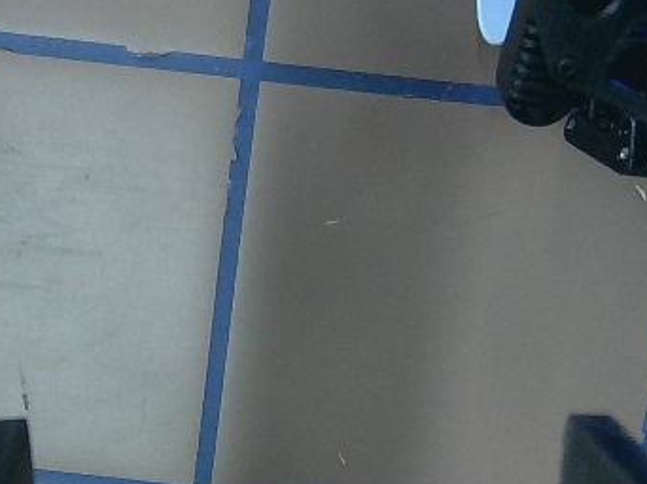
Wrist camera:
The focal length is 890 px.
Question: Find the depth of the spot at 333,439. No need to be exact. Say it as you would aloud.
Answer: Forty-nine centimetres.

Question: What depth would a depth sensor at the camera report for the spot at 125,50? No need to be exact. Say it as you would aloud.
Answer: Forty-four centimetres.

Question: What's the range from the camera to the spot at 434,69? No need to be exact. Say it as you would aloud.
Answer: Forty-five centimetres.

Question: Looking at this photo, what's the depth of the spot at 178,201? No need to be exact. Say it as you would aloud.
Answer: Forty-six centimetres.

